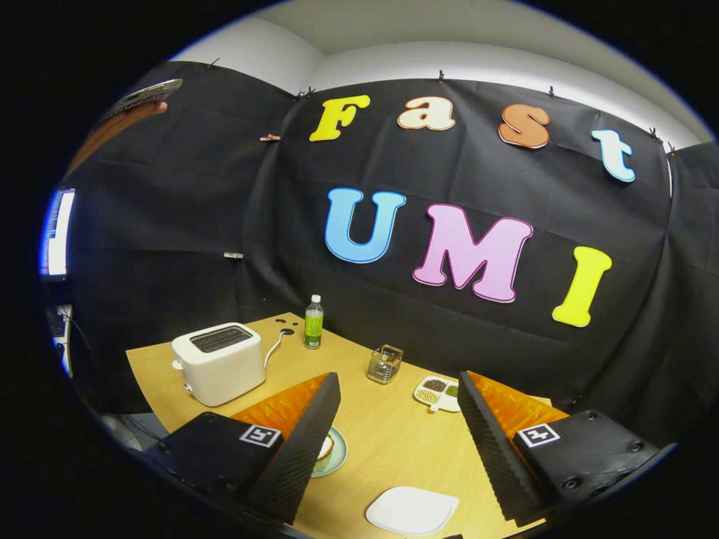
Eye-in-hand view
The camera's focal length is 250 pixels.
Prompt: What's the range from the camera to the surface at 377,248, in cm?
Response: Approximately 87.3 cm.

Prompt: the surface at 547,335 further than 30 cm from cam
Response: Yes.

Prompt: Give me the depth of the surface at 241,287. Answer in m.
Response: Approximately 1.240 m.

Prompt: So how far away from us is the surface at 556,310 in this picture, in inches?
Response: Approximately 22.6 in.

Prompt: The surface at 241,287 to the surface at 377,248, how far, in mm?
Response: Approximately 827 mm.

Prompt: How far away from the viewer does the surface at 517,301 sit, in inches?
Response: Approximately 25.1 in.

